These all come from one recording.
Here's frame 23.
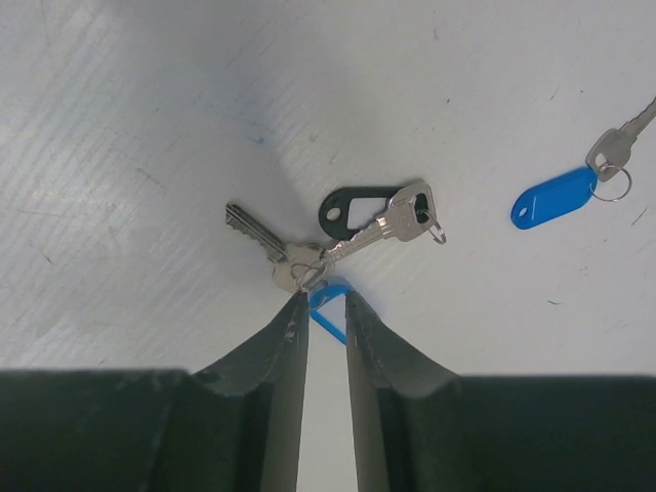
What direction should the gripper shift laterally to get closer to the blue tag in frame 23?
right
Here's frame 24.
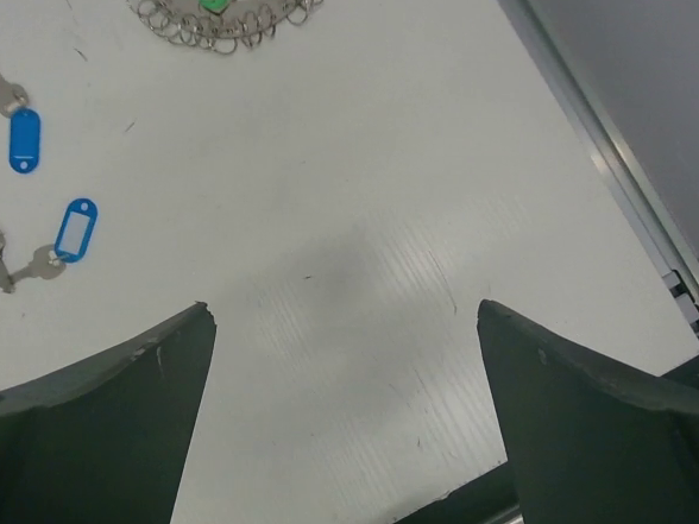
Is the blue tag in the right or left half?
left
